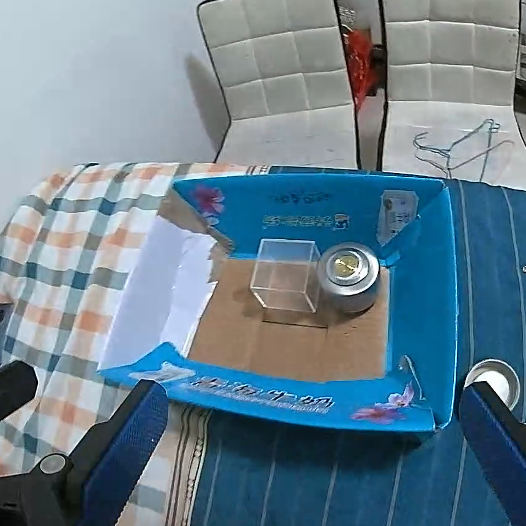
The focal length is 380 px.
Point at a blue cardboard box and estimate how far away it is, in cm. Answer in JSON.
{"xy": [180, 317], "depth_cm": 45.0}
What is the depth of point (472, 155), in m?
0.881
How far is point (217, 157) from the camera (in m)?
1.070
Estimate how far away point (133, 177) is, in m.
0.621
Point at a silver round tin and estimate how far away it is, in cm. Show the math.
Pixel: (347, 268)
Opposite edges: (348, 243), (348, 312)
Size in the image = 312 - 243 = 69 px
Physical size ~ 7.5 cm
Depth = focal length * physical size / size in the image = 380 * 7.5 / 69 = 41.3 cm
